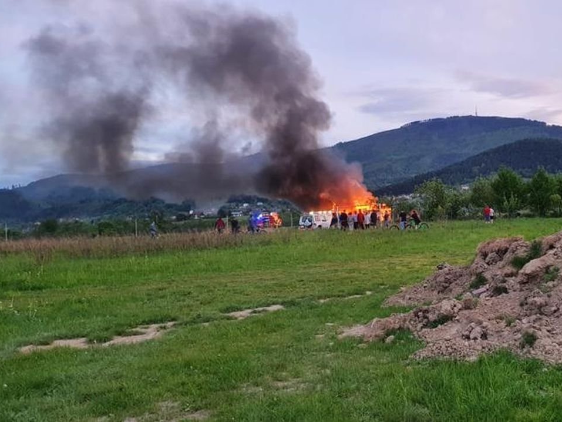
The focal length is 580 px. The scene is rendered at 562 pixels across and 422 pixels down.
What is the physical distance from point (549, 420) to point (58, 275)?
676 inches

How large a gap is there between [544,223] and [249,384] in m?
42.1

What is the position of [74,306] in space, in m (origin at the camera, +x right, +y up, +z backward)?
(-4.73, -2.19, -13.33)

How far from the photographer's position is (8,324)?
11447 mm

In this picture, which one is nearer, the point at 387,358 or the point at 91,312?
the point at 387,358

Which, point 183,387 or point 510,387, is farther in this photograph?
point 183,387

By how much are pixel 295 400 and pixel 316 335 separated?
11.1 ft

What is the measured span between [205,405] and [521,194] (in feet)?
212

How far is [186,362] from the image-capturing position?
7377 millimetres

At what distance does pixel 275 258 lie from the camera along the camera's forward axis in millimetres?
23580

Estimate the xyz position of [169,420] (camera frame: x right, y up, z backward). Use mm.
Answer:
(-1054, -1977, -5481)

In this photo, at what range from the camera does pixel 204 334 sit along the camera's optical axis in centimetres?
950

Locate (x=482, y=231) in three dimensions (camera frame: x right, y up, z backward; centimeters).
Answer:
(1237, -124, -3550)

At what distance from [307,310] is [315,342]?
3212mm

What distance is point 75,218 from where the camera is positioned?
74.6 meters

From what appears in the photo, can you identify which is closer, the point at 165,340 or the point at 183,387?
the point at 183,387

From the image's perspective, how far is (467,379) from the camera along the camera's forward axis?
18.4ft

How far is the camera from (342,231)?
39844 millimetres

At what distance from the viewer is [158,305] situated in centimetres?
1327

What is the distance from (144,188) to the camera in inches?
2124

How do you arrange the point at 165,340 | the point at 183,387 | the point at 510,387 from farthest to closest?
the point at 165,340
the point at 183,387
the point at 510,387

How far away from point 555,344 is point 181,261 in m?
17.7

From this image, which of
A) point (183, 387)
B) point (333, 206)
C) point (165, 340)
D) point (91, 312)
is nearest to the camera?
point (183, 387)
